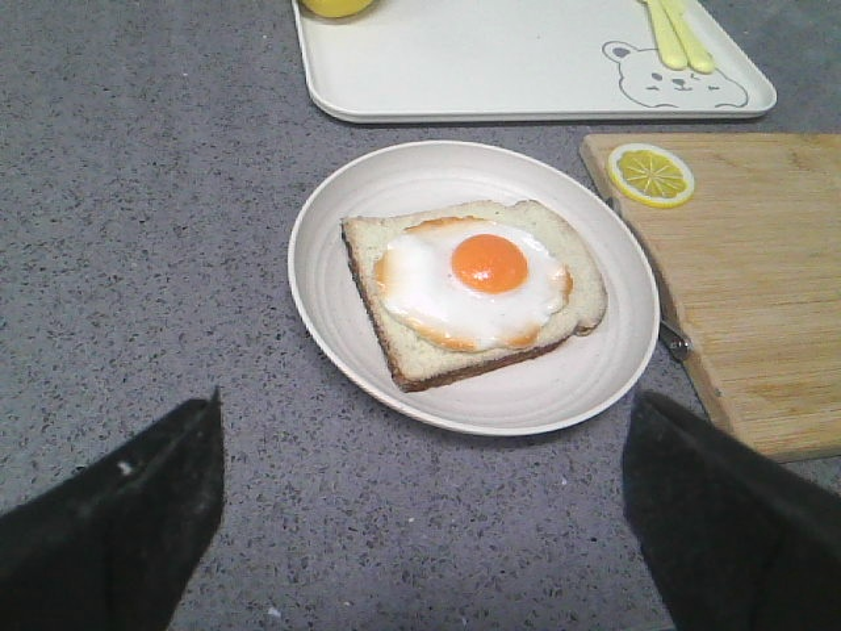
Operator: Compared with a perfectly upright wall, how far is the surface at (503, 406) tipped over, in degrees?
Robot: around 75 degrees
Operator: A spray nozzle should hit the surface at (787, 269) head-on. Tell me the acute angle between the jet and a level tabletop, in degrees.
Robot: around 89 degrees
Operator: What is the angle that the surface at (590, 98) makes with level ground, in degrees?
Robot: around 0 degrees
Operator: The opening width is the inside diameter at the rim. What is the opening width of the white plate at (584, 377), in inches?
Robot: around 7.4 in
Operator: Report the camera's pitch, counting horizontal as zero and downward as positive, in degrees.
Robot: around 53 degrees
